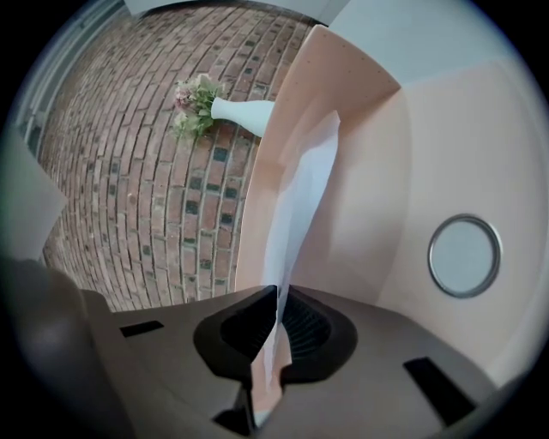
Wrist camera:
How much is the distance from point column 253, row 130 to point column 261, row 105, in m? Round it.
0.07 meters
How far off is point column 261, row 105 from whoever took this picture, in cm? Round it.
28 centimeters
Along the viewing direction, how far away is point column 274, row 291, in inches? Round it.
4 inches
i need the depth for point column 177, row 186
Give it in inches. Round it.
14 inches
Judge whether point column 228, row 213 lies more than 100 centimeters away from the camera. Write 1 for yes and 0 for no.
0
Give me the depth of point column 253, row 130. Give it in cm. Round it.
32 centimeters
